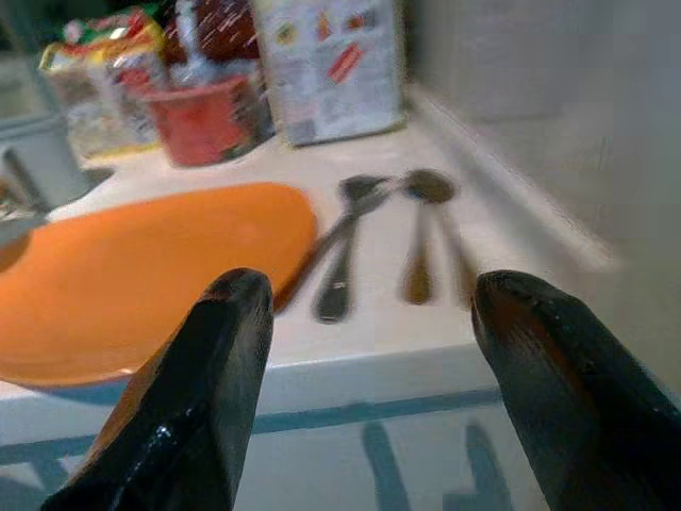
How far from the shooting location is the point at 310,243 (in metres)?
0.280

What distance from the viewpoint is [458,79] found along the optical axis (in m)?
0.377

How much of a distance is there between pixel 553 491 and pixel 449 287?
0.553 feet

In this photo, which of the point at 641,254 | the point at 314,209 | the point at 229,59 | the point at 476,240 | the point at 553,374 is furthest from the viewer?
the point at 229,59

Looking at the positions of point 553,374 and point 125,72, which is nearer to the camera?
point 553,374

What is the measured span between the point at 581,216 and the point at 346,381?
0.139 metres

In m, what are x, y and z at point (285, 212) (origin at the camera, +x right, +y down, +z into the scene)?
(-0.040, -0.029, 0.324)

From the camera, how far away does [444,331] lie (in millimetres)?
210

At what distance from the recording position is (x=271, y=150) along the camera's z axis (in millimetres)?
511

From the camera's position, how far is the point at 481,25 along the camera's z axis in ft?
0.988

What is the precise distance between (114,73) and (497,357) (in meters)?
0.593

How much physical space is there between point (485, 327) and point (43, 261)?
13.03 inches

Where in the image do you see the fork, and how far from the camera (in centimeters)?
(345, 249), 28.7 centimeters

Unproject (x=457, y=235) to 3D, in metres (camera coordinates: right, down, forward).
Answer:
(0.077, -0.010, 0.282)

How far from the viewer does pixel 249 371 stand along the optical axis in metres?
0.082

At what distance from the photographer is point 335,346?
213mm

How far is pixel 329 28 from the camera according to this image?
0.437 m

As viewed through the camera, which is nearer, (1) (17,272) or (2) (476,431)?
(2) (476,431)
